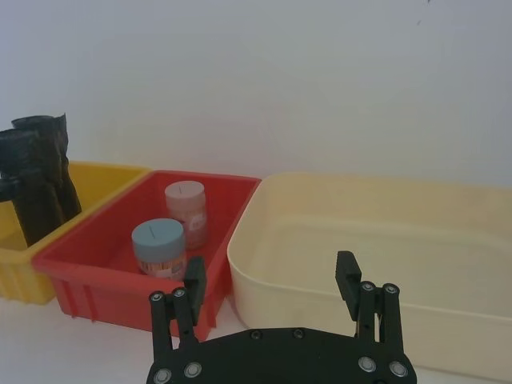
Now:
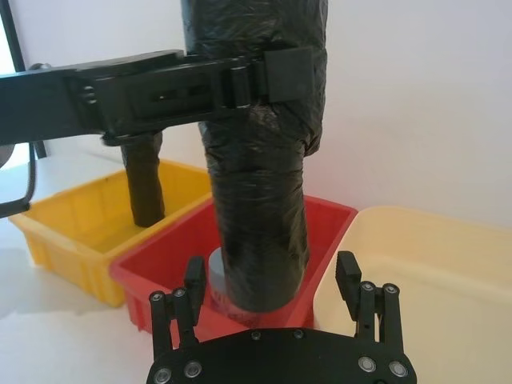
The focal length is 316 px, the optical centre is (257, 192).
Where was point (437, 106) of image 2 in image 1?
[311, 83]
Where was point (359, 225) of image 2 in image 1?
[264, 191]
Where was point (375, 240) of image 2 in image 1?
[280, 203]
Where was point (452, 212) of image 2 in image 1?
[336, 170]
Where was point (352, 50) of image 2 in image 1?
[237, 39]
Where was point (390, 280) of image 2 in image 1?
[295, 233]
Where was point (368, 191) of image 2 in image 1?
[270, 163]
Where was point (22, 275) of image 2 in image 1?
out of view
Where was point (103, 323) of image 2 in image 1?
[33, 320]
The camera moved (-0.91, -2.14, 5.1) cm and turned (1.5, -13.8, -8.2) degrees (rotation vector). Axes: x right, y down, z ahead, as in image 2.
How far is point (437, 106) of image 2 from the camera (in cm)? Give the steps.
Match in image 1: (311, 83)
Lens distortion: small
Corrected for the turn = (311, 83) rotated by (-1.5, 13.8, 8.2) degrees = (409, 99)
Shift in x = 409 - 437 = -28 px
Pixels from centre = 409 - 257 = 152 px
Depth = (focal length * move right - pixels from centre * move ahead) / shift = (316 * (-0.91) - 152 * 5.1) / (-28) = (-287.56 - 775.2) / (-28) = -1062.76 / (-28) = 38.0 cm
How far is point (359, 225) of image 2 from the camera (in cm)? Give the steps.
Match in image 1: (264, 191)
Lens distortion: small
Corrected for the turn = (264, 191) rotated by (-1.5, 13.8, 8.2) degrees = (341, 206)
Shift in y = 206 - 225 = -19 px
Pixels from centre = 206 - 192 = 14 px
Depth = (focal length * move down - pixels from centre * move ahead) / shift = (316 * (-2.14) - 14 * 5.1) / (-19) = (-676.24 - 71.4) / (-19) = -747.64 / (-19) = 39.3 cm
